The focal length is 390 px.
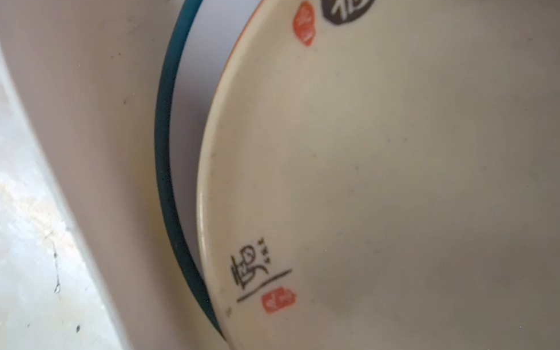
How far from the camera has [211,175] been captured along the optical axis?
0.329 feet

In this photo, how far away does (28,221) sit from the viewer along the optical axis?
0.469 ft

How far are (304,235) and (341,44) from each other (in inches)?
2.04

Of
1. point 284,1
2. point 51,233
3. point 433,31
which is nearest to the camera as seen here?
point 284,1

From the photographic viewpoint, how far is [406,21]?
0.12m

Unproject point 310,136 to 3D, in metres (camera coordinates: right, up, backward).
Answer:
(0.007, 0.011, -0.119)

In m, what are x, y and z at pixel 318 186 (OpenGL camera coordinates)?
(0.010, -0.003, -0.122)

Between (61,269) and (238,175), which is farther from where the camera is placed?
(61,269)

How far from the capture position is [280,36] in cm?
10.3

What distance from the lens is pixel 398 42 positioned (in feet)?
0.40

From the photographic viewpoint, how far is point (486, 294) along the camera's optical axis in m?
0.14

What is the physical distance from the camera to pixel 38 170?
140mm

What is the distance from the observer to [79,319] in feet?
0.50

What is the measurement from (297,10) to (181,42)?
0.142 feet

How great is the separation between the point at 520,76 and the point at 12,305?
197 millimetres

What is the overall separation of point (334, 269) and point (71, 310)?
0.364 ft

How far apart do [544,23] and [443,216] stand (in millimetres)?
54

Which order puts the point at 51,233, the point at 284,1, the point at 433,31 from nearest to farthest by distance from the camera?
the point at 284,1
the point at 433,31
the point at 51,233

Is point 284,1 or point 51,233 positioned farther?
point 51,233

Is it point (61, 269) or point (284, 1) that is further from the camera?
point (61, 269)

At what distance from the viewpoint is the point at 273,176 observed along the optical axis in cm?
11.5

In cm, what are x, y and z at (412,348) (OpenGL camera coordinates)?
(3.6, -4.8, -13.1)

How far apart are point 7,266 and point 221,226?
0.11 m
